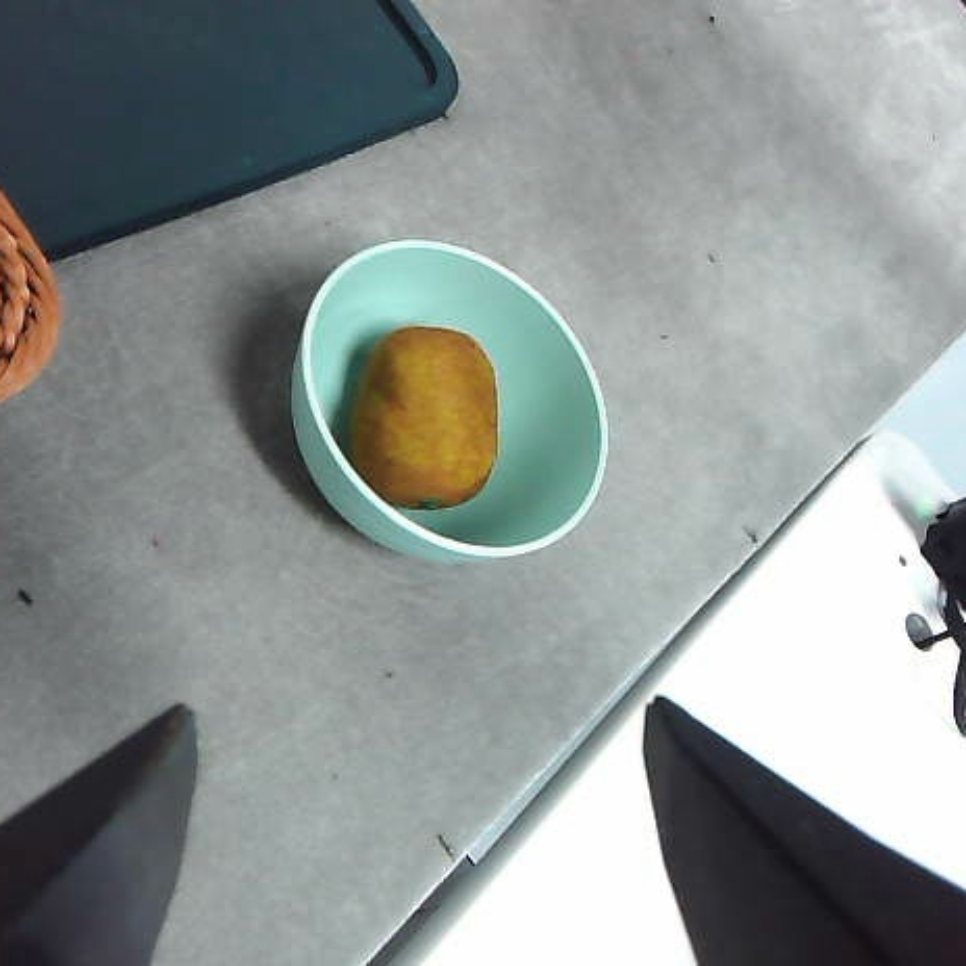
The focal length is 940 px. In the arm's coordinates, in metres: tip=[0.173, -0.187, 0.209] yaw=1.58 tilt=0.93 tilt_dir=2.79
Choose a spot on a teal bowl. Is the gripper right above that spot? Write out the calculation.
Teal bowl: at (544, 509)
Spot straight below the gripper: (155, 883)
Error right in the image ≈ 0.117 m
Error up in the image ≈ 0.129 m
Image right, in the arm's axes = (cos(yaw), sin(yaw)) = (cos(1.58), sin(1.58)) = (-0.009, 1.000)
Image up, in the arm's axes = (-sin(yaw), cos(yaw)) = (-1.000, -0.009)
Move = error right × image right + error up × image up = 0.117 × (-0.009, 1.000) + 0.129 × (-1.000, -0.009) = (-0.130, 0.116) m
Target = tip + move = (0.173, -0.187) + (-0.130, 0.116) = (0.043, -0.071) m
Length of the move = √((-0.130)² + 0.116²) = 0.174 m
Lined up (within 0.02 m)? 0.174 ≥ 0.02, so no
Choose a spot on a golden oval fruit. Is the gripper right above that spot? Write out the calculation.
Golden oval fruit: at (421, 413)
Spot straight below the gripper: (155, 883)
Error right in the image ≈ 0.063 m
Error up in the image ≈ 0.150 m
Image right, in the arm's axes = (cos(yaw), sin(yaw)) = (cos(1.58), sin(1.58)) = (-0.009, 1.000)
Image up, in the arm's axes = (-sin(yaw), cos(yaw)) = (-1.000, -0.009)
Move = error right × image right + error up × image up = 0.063 × (-0.009, 1.000) + 0.150 × (-1.000, -0.009) = (-0.151, 0.062) m
Target = tip + move = (0.173, -0.187) + (-0.151, 0.062) = (0.022, -0.125) m
Length of the move = √((-0.151)² + 0.062²) = 0.163 m
Lined up (within 0.02 m)? 0.163 ≥ 0.02, so no
